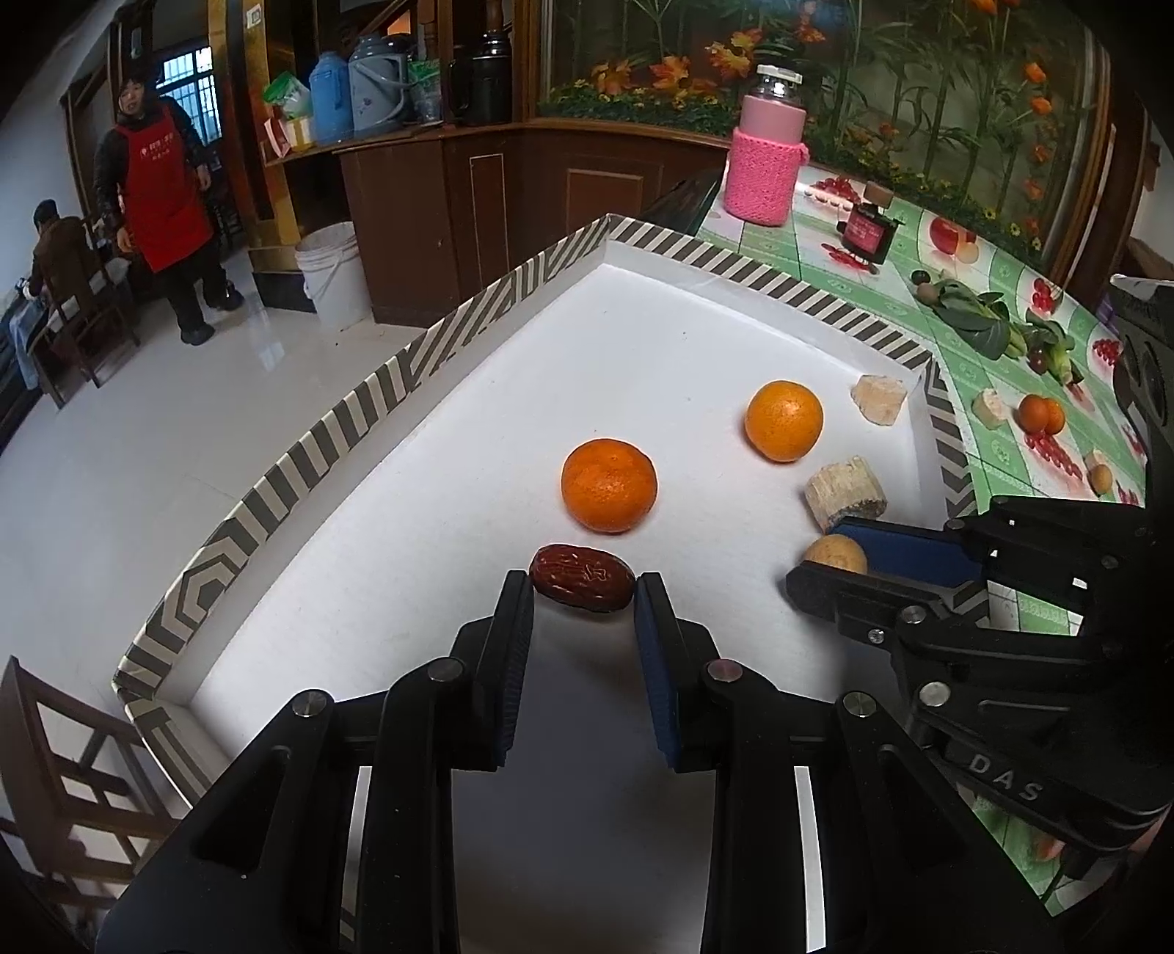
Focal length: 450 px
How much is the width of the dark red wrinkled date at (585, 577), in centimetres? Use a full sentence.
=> The dark red wrinkled date at (585, 577) has a width of 1.6 centimetres.
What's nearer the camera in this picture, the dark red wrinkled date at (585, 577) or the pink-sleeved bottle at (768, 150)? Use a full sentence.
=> Of the dark red wrinkled date at (585, 577) and the pink-sleeved bottle at (768, 150), the camera is closer to the dark red wrinkled date.
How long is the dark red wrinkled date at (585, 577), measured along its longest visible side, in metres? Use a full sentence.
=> The longest visible dimension of the dark red wrinkled date at (585, 577) is 0.028 metres.
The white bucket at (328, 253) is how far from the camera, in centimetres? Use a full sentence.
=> The white bucket at (328, 253) appears at a camera distance of 133.1 centimetres.
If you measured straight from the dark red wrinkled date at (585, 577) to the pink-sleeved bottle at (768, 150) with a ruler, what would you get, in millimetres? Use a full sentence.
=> The segment joining the dark red wrinkled date at (585, 577) and the pink-sleeved bottle at (768, 150) has a length of 460 millimetres.
